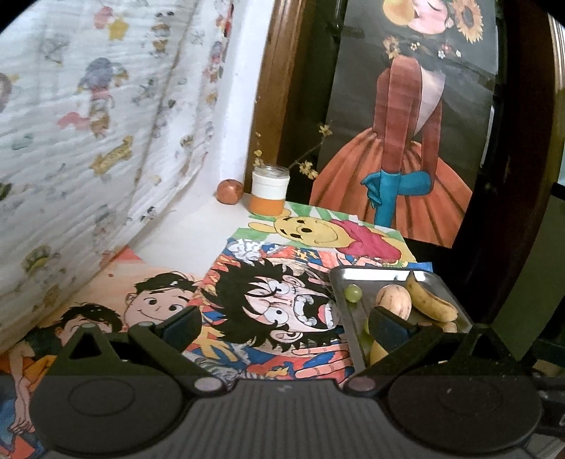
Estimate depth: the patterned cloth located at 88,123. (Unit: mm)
Its depth is about 184 millimeters.
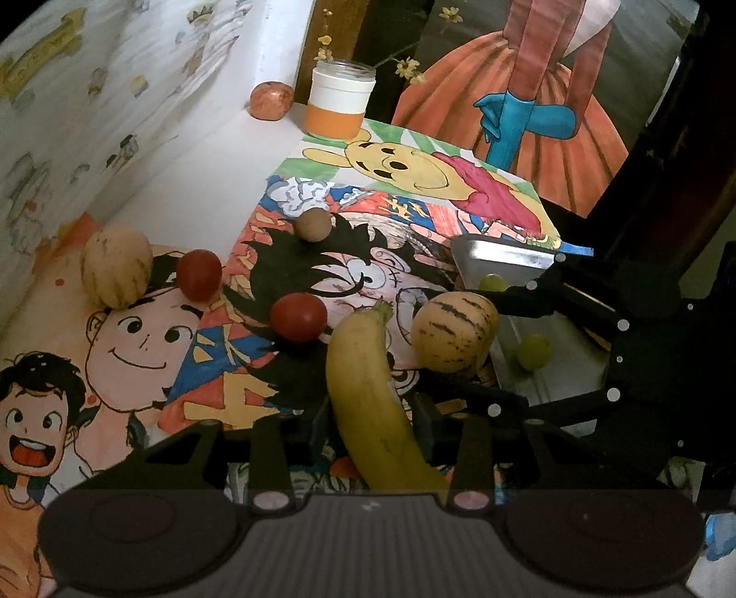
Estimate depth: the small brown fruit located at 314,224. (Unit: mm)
Its depth is about 254 millimeters.
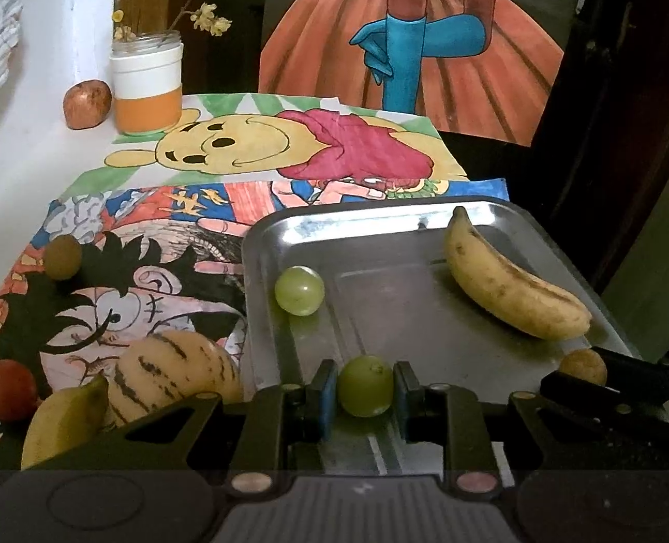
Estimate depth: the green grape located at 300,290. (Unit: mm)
Its depth is about 192 millimeters.
